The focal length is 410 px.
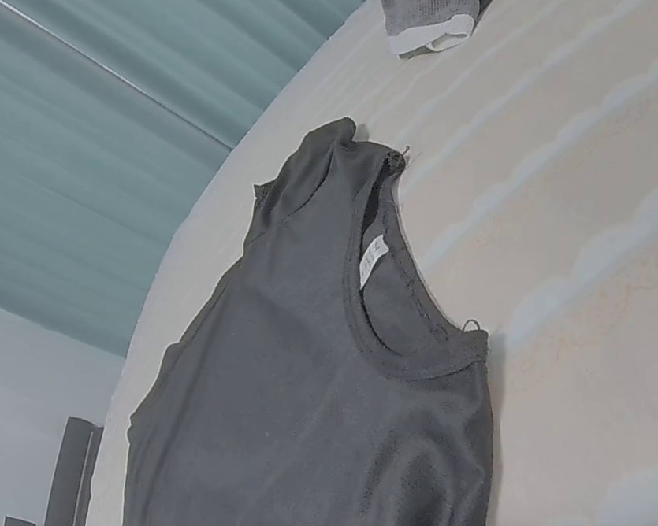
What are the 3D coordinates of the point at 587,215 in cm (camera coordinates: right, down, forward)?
(9.7, -2.3, 13.9)

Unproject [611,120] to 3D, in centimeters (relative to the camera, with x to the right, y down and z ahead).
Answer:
(12.0, -7.3, 15.6)

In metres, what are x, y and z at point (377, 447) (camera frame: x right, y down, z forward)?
(0.017, 0.077, 0.163)

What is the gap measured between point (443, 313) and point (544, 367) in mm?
64

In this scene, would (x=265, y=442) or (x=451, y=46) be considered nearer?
(x=265, y=442)

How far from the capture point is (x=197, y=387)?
42.0 centimetres

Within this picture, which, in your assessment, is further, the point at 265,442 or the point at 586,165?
the point at 265,442

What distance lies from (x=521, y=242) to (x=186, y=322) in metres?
0.589

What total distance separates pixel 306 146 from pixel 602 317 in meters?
0.410

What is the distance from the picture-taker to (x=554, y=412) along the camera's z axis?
0.355 ft

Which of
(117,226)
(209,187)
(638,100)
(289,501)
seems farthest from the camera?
(117,226)

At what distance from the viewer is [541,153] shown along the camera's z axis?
0.183 metres

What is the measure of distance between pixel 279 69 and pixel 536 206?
1.647m

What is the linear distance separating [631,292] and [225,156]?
1.889m

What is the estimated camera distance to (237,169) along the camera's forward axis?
1.076m

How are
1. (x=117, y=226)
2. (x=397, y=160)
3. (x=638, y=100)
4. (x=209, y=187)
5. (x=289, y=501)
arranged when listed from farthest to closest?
1. (x=117, y=226)
2. (x=209, y=187)
3. (x=397, y=160)
4. (x=289, y=501)
5. (x=638, y=100)

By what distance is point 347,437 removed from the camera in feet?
0.608

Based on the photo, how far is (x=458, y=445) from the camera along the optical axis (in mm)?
125

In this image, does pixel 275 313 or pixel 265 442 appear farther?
pixel 275 313

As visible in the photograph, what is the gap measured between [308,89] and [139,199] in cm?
139.2

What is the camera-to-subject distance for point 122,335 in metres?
2.584

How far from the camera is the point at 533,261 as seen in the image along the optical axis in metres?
0.149

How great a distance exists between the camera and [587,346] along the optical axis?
11.0cm
